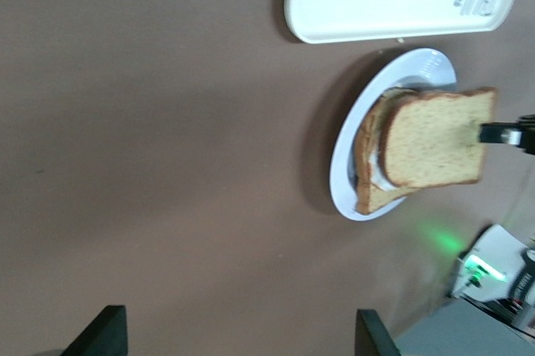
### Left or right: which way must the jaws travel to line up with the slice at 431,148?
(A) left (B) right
B

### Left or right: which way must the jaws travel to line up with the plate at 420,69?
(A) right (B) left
A

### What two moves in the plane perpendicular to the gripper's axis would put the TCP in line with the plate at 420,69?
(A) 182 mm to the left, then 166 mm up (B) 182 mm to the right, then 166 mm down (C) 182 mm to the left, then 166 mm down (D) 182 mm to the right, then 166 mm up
D

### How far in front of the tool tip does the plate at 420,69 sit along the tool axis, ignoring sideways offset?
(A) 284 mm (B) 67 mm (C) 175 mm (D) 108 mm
A

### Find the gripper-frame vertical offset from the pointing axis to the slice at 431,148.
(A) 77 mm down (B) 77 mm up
B

